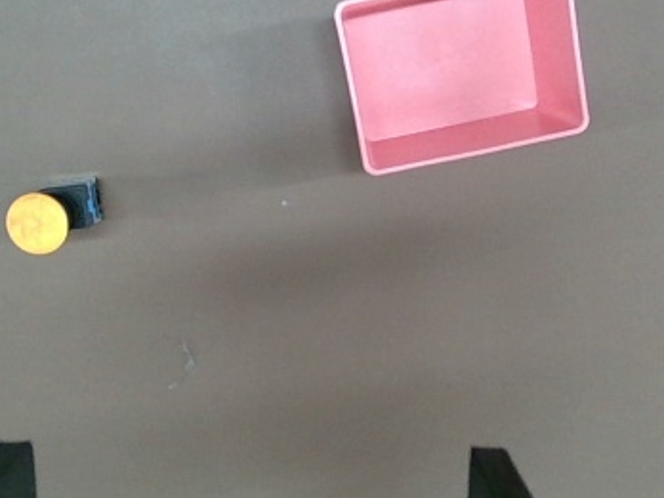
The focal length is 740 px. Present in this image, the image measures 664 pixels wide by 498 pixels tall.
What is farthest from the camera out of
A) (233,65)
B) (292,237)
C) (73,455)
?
(73,455)

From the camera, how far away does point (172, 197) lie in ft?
1.738

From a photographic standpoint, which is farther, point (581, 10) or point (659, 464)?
point (659, 464)

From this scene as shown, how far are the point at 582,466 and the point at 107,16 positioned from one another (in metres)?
0.506

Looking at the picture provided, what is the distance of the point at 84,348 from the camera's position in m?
0.560

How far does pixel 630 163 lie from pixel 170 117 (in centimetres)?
33.6

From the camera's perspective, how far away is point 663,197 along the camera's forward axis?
554mm

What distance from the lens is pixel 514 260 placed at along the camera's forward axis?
56.1 cm

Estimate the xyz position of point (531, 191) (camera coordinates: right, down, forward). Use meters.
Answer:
(0.146, -0.043, 0.546)

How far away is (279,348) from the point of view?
0.570 m

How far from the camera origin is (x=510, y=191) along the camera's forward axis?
0.545m

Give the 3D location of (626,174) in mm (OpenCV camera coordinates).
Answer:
(217, -55, 547)

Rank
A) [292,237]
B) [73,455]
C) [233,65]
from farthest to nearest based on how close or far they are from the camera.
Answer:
[73,455], [292,237], [233,65]

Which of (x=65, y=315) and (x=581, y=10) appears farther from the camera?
(x=65, y=315)

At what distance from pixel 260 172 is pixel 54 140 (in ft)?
0.484

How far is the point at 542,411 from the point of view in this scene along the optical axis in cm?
60.0

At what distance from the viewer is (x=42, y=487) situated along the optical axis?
59.2cm

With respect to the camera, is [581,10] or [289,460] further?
[289,460]

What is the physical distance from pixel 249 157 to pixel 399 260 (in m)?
0.136

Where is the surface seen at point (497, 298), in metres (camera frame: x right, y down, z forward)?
(0.125, 0.037, 0.570)

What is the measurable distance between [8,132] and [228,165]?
156 millimetres

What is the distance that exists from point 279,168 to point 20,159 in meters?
0.185

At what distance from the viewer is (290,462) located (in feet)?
1.968
